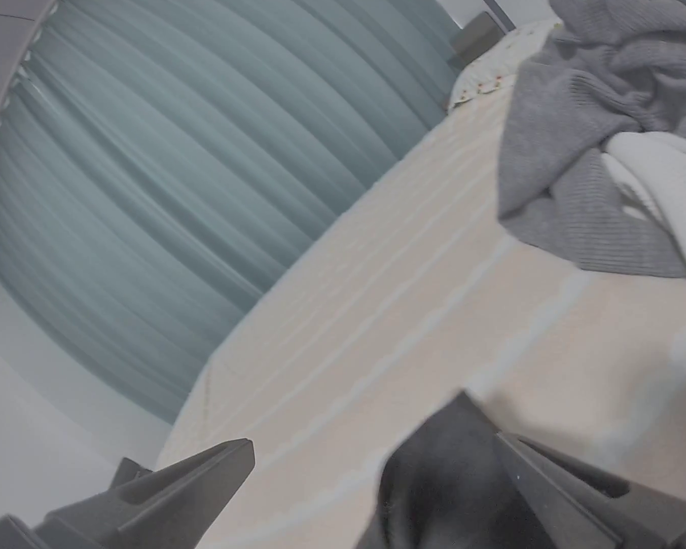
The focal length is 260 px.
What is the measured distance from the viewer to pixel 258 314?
2.895 feet

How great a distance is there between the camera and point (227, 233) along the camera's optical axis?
129.5 centimetres

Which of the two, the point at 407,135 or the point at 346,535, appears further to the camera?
the point at 407,135

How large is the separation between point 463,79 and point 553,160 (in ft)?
2.960

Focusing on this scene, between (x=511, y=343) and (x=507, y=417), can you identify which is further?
(x=511, y=343)

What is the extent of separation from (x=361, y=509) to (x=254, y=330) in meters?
0.670

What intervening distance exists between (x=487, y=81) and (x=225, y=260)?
4.437 feet

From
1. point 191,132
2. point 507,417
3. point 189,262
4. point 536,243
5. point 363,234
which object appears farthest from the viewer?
point 189,262

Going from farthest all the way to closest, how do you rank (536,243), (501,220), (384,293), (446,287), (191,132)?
(191,132) > (384,293) > (446,287) > (501,220) > (536,243)

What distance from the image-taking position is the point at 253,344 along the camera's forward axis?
0.638m

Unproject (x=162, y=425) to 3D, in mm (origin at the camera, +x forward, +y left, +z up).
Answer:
(1783, 1587, -1224)

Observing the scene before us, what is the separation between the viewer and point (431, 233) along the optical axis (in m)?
0.318

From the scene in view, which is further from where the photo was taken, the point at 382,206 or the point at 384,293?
the point at 382,206

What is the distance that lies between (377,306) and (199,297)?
4.647ft

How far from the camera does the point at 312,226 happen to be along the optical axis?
130.3 cm

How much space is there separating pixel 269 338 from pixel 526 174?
53.2cm

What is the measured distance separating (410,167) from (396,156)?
0.573m

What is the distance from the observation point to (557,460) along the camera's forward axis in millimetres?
50

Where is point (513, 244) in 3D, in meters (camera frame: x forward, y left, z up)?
(0.190, -0.139, 0.028)

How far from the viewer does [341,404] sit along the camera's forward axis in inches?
8.48

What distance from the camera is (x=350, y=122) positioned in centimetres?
114.1

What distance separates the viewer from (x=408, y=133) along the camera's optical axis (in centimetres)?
116.7

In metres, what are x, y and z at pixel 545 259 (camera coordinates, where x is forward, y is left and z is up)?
(0.156, -0.143, 0.015)
